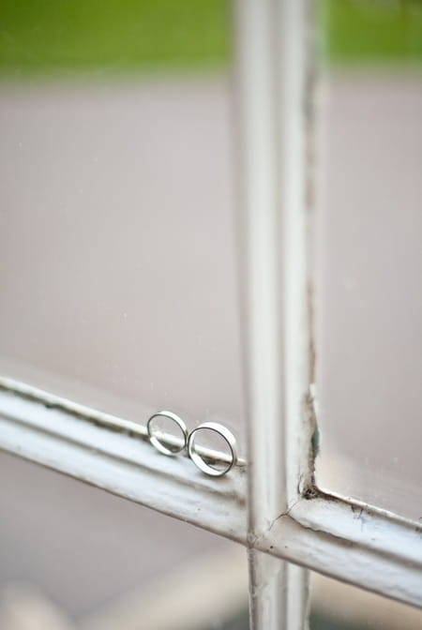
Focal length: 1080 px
How long is it, the pair of rings? [millimetres] Leave out the unit.
Answer:
38
